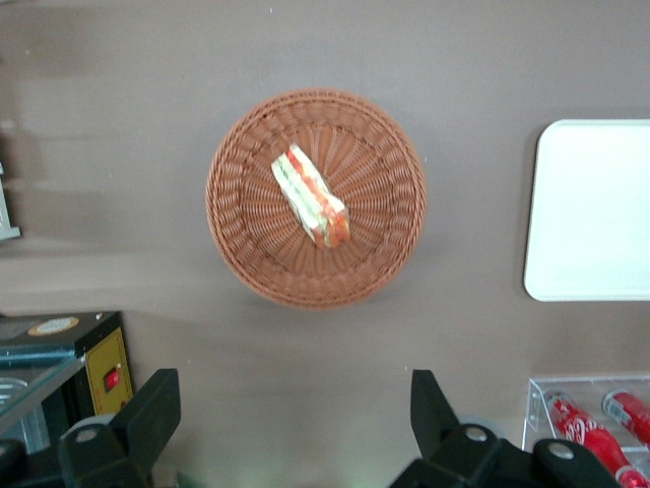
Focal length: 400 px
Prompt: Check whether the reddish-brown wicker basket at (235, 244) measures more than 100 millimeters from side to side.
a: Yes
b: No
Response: a

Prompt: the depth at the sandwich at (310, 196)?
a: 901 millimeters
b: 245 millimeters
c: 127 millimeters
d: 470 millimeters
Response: d

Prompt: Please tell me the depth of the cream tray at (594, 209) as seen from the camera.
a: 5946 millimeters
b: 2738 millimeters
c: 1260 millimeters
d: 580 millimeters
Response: d

